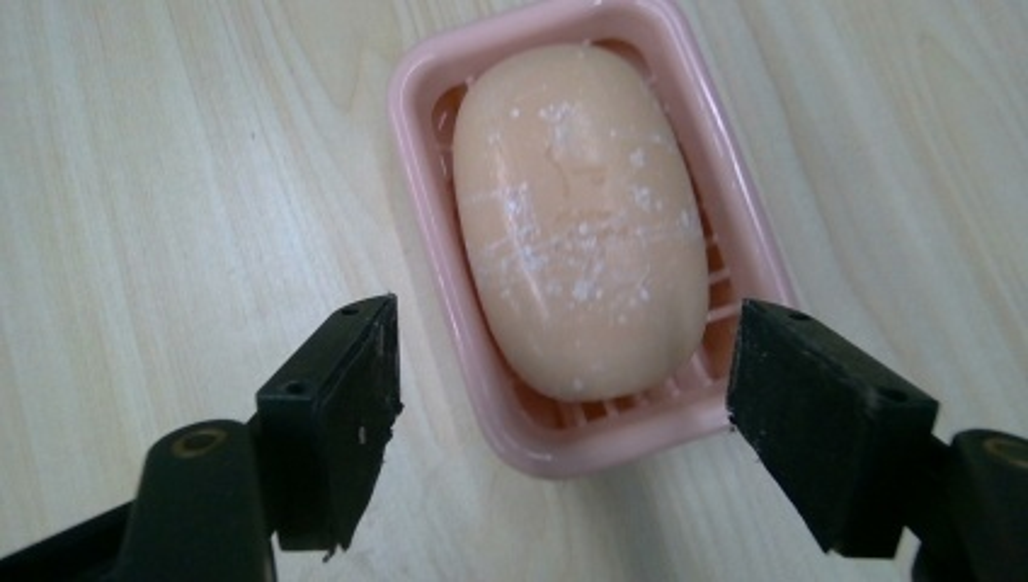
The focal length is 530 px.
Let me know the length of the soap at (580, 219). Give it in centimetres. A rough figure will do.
9
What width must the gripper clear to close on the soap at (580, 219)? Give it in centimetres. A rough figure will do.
6
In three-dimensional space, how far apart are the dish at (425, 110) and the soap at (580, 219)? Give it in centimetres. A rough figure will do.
5
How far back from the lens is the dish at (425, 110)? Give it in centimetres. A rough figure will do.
14
